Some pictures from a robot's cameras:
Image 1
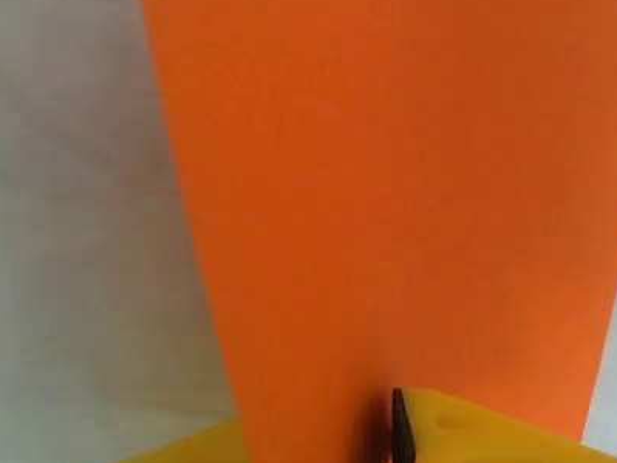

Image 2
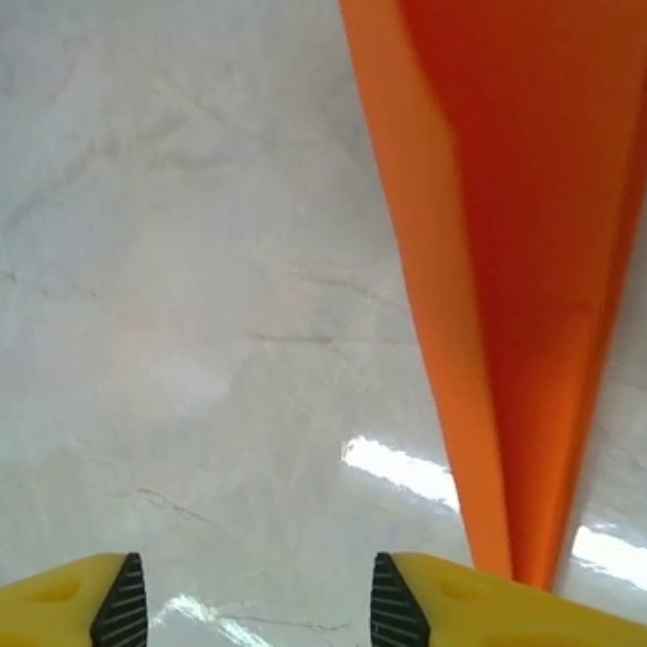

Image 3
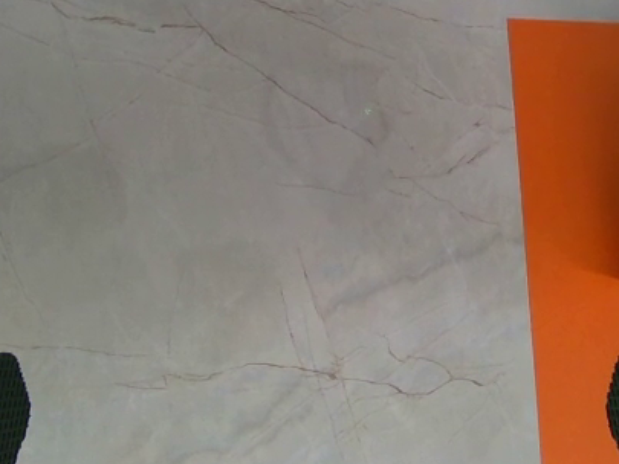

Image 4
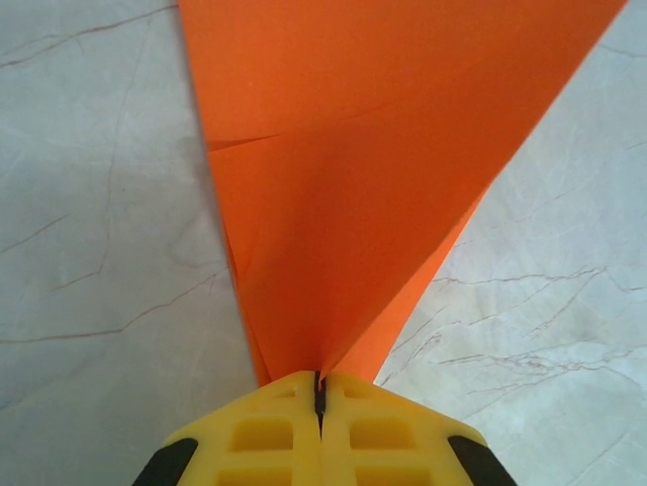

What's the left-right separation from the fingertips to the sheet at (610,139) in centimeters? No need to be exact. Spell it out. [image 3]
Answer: Eleven centimetres to the right.
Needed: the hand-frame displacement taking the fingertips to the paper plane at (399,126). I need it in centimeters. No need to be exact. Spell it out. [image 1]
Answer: Zero centimetres to the right; four centimetres up; one centimetre forward.
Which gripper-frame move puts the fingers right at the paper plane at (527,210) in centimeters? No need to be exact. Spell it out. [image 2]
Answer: Five centimetres to the right; three centimetres up; seven centimetres forward.
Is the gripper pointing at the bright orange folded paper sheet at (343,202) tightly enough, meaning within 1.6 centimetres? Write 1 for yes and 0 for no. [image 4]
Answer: 0
